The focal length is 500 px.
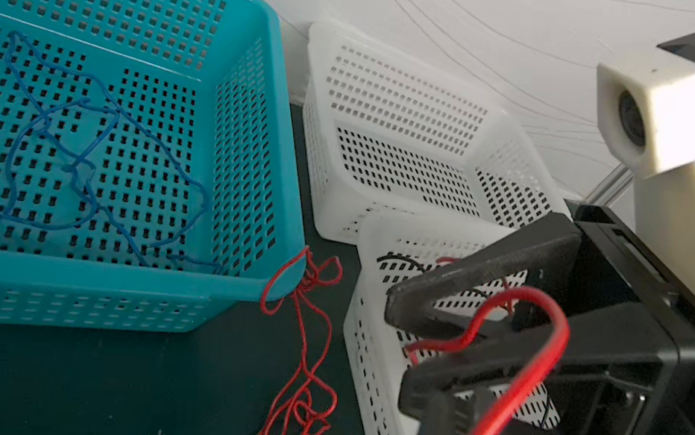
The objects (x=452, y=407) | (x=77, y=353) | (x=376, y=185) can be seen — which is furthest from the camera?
(x=376, y=185)

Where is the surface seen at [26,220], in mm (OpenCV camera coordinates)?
(-210, -3, 395)

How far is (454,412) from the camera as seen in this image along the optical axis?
0.307 ft

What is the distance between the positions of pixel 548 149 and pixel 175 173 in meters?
0.597

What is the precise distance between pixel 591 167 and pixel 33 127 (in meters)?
0.814

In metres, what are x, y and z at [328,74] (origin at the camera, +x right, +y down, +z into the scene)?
(-0.021, -0.167, 0.624)

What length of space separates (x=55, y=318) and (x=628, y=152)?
1.143 feet

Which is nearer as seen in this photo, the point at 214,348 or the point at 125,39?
the point at 214,348

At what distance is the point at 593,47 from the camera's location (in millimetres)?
666

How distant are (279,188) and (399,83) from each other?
0.321m

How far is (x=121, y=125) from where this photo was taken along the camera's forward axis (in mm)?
496

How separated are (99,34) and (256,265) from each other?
30.3cm

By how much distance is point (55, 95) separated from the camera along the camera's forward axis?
0.487 metres

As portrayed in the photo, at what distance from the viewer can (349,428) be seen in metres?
0.425

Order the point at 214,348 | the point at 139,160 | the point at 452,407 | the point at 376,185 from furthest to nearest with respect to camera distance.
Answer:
the point at 376,185, the point at 139,160, the point at 214,348, the point at 452,407

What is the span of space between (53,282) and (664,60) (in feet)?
0.931

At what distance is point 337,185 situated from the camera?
449 mm

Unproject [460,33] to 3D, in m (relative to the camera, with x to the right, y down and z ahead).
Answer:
(0.148, -0.228, 0.627)

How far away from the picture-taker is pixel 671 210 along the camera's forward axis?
0.494 feet

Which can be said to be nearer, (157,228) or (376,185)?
(157,228)

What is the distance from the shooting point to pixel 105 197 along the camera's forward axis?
0.448 m

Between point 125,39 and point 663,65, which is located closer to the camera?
point 663,65

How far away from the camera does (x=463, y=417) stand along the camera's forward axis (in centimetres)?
9.4
